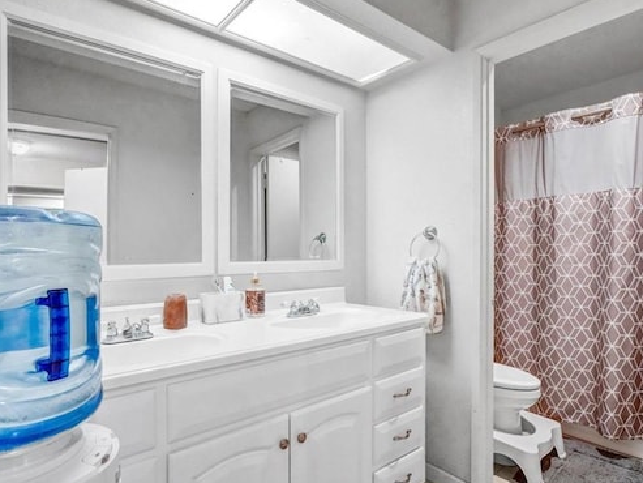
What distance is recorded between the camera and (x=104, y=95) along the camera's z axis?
1348 mm

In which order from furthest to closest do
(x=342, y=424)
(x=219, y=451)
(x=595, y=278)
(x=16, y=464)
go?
1. (x=595, y=278)
2. (x=342, y=424)
3. (x=219, y=451)
4. (x=16, y=464)

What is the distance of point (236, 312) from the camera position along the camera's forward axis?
153 centimetres

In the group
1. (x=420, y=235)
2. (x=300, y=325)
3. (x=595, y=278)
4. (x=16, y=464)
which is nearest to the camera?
(x=16, y=464)

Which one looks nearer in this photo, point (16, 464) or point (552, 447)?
point (16, 464)

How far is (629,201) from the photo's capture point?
2.18 m

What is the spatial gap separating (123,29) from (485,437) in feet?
7.62

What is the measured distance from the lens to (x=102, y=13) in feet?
4.34

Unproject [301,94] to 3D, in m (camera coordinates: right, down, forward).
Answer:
(-0.11, -0.76, 1.92)

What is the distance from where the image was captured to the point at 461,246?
1.79m

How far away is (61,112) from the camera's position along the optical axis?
1.25 metres

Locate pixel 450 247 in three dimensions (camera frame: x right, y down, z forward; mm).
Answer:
(624, 31, 1835)

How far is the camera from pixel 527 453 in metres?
1.87

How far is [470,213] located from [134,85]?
154cm

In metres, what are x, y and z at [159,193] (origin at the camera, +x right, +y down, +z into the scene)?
(-0.66, -0.19, 1.47)

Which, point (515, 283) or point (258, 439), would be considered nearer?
point (258, 439)

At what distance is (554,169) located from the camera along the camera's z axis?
2.49 m

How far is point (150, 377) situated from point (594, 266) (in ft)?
8.23

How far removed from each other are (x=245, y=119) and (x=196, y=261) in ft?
2.31

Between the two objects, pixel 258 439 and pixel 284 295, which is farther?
pixel 284 295

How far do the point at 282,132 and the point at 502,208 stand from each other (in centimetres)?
173

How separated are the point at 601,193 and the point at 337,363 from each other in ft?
6.63

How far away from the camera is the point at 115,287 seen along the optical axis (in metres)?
1.32
